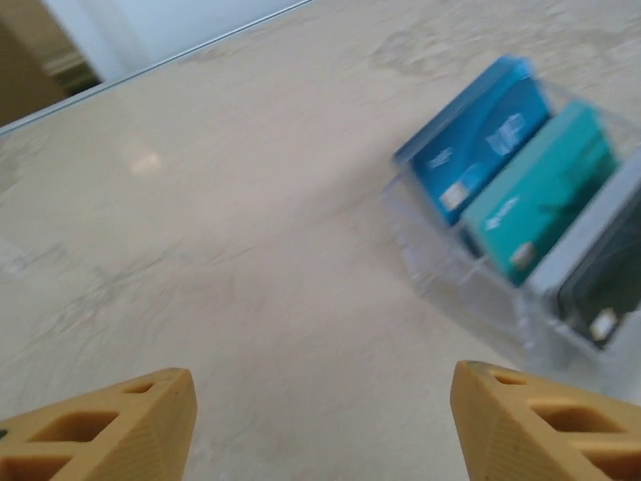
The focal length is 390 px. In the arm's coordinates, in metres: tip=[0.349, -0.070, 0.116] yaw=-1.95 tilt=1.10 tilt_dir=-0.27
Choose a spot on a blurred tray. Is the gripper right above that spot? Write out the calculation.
Blurred tray: pixel (471, 290)
Going straight down, the gripper lands at: (367, 445)
Error right in the picture ≈ 0.053 m
Error up in the picture ≈ 0.057 m
Picture right, in the arm's axes = (cos(yaw), sin(yaw)) = (cos(-1.95), sin(-1.95)) = (-0.370, -0.929)
Picture up, in the arm's axes = (-sin(yaw), cos(yaw)) = (0.929, -0.370)
Move = error right × picture right + error up × picture up = 0.053 × (-0.370, -0.929) + 0.057 × (0.929, -0.370) = (0.033, -0.070) m
Goal = tip + move = (0.349, -0.070) + (0.033, -0.070) = (0.382, -0.140) m
Length of the move = √(0.033² + (-0.070)²) = 0.077 m
Lined up (within 0.02 m)? 0.077 ≥ 0.02, so no
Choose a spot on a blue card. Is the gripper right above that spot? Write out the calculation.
Blue card: pixel (476, 134)
Going straight down, the gripper lands at: (367, 445)
Error right in the picture ≈ 0.064 m
Error up in the picture ≈ 0.112 m
Picture right, in the arm's axes = (cos(yaw), sin(yaw)) = (cos(-1.95), sin(-1.95)) = (-0.370, -0.929)
Picture up, in the arm's axes = (-sin(yaw), cos(yaw)) = (0.929, -0.370)
Move = error right × picture right + error up × picture up = 0.064 × (-0.370, -0.929) + 0.112 × (0.929, -0.370) = (0.080, -0.101) m
Goal = tip + move = (0.349, -0.070) + (0.080, -0.101) = (0.429, -0.171) m
Length of the move = √(0.080² + (-0.101)²) = 0.129 m
Lined up (within 0.02 m)? 0.129 ≥ 0.02, so no
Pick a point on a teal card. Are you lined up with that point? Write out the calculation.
Teal card: pixel (542, 196)
Going straight down, the gripper lands at: (367, 445)
Error right in the picture ≈ 0.086 m
Error up in the picture ≈ 0.084 m
Picture right, in the arm's axes = (cos(yaw), sin(yaw)) = (cos(-1.95), sin(-1.95)) = (-0.370, -0.929)
Picture up, in the arm's axes = (-sin(yaw), cos(yaw)) = (0.929, -0.370)
Move = error right × picture right + error up × picture up = 0.086 × (-0.370, -0.929) + 0.084 × (0.929, -0.370) = (0.046, -0.111) m
Goal = tip + move = (0.349, -0.070) + (0.046, -0.111) = (0.395, -0.181) m
Length of the move = √(0.046² + (-0.111)²) = 0.120 m
Lined up (within 0.02 m)? 0.120 ≥ 0.02, so no
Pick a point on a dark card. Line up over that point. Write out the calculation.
Dark card: pixel (606, 286)
Going straight down, the gripper lands at: (367, 445)
Error right in the picture ≈ 0.097 m
Error up in the picture ≈ 0.043 m
Picture right, in the arm's axes = (cos(yaw), sin(yaw)) = (cos(-1.95), sin(-1.95)) = (-0.370, -0.929)
Picture up, in the arm's axes = (-sin(yaw), cos(yaw)) = (0.929, -0.370)
Move = error right × picture right + error up × picture up = 0.097 × (-0.370, -0.929) + 0.043 × (0.929, -0.370) = (0.004, -0.106) m
Goal = tip + move = (0.349, -0.070) + (0.004, -0.106) = (0.353, -0.176) m
Length of the move = √(0.004² + (-0.106)²) = 0.106 m
Lined up to begin with (within 0.02 m)? 0.106 ≥ 0.02, so no
